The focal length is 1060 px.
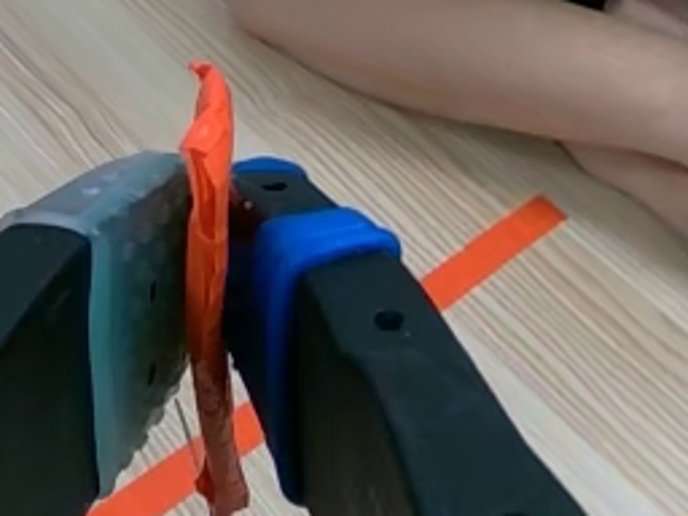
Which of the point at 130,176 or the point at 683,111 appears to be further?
the point at 683,111

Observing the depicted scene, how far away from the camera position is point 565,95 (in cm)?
50.7

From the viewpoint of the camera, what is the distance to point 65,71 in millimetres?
590

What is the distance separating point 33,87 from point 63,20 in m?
0.057

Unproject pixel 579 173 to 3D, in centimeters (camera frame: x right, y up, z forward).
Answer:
(12.3, 4.5, 55.7)

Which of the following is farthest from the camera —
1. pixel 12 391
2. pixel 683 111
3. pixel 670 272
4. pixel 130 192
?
pixel 670 272

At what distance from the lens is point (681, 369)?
1.612 ft

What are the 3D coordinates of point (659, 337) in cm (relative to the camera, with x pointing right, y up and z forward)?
(14.7, -3.6, 50.1)

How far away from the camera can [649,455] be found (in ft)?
1.530

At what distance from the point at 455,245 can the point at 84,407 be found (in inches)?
17.03

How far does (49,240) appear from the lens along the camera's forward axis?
0.321ft

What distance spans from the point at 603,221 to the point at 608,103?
0.224 ft

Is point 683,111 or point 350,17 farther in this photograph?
point 350,17

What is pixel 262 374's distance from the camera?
11.3cm

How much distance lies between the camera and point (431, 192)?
0.547 m

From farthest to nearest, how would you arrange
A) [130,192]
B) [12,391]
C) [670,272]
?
[670,272], [130,192], [12,391]

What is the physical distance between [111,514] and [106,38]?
291mm

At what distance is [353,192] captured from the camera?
21.50 inches

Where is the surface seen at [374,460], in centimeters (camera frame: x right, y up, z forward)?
(0.2, -1.5, 8.0)

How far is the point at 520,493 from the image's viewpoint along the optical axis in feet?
0.234

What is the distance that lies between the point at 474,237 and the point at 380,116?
0.307ft
